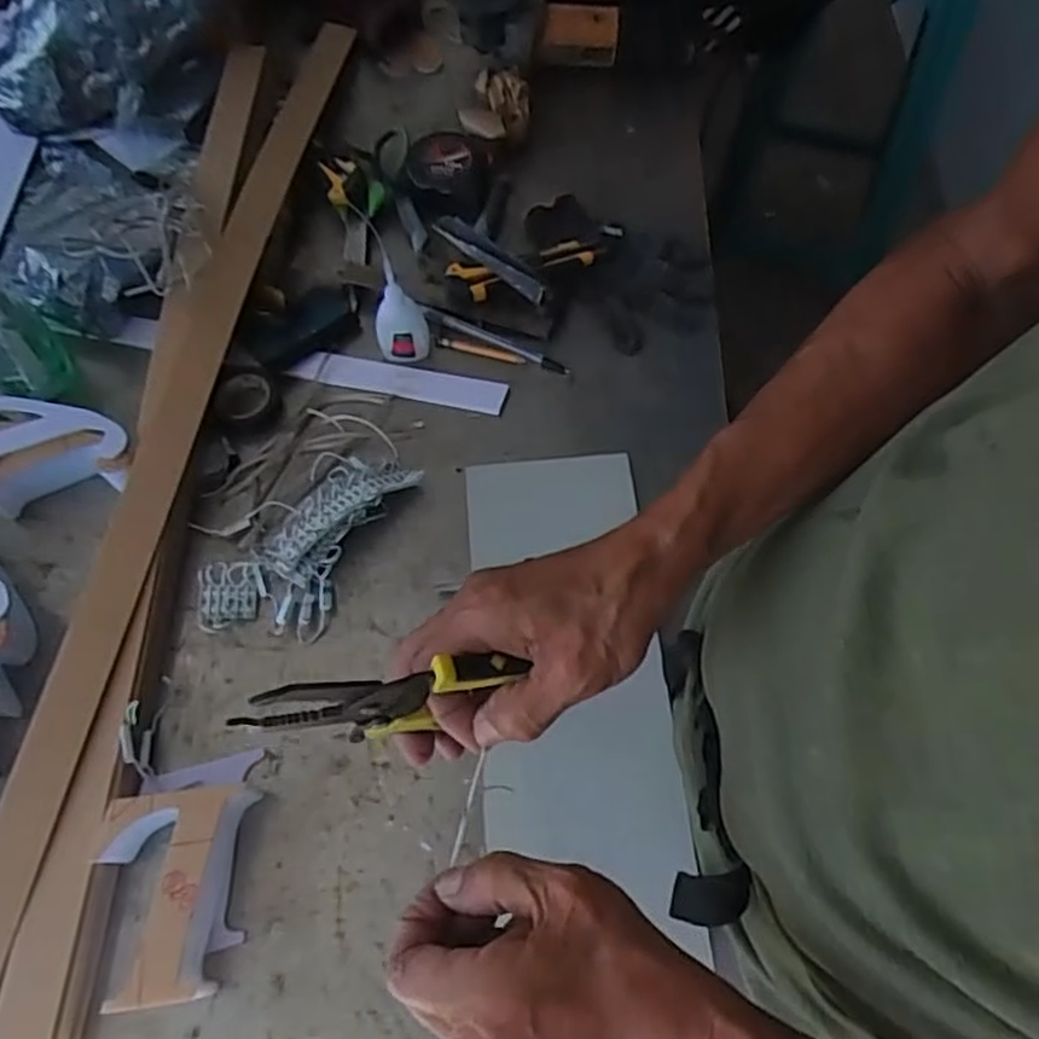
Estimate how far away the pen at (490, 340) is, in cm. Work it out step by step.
Edge pixels: (423, 308), (568, 369)
True size parallel to the image plane ~ 14.3 cm
Size in the image = sqrt((568 - 423)**2 + (369 - 308)**2) = 157 px
Focal length ~ 790 px
Depth = focal length * true size / size in the image = 790 * 14.3 / 157 = 72.0 cm
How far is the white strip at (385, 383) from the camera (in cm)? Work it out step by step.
Edge pixels: (300, 363), (506, 401)
True size parallel to the image plane ~ 18.8 cm
Size in the image = sqrt((506 - 300)**2 + (401 - 363)**2) = 209 px
Depth = focal length * true size / size in the image = 790 * 18.8 / 209 = 71.1 cm
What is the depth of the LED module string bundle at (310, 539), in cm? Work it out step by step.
Edge pixels: (214, 632), (420, 470)
True size parallel to the image plane ~ 20.9 cm
Size in the image = sqrt((420 - 214)**2 + (632 - 470)**2) = 262 px
Depth = focal length * true size / size in the image = 790 * 20.9 / 262 = 63.0 cm
